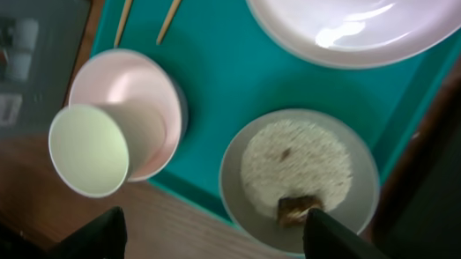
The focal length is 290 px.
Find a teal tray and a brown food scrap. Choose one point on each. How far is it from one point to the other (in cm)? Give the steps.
Teal tray: pixel (242, 79), depth ≈ 27.2 cm
Brown food scrap: pixel (295, 206), depth ≈ 24.2 cm
Gap across the image ≈ 11.9 cm
Depth gap = 27.2 - 24.2 = 3.0 cm
Distance = sqrt(gap across the image^2 + depth gap^2) = sqrt(11.9^2 + 3.0^2) = 12.3 cm
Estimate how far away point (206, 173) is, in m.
0.296
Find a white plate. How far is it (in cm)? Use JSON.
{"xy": [355, 13], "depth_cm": 23.3}
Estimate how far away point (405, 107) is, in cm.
23.2
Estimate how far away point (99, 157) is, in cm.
22.5
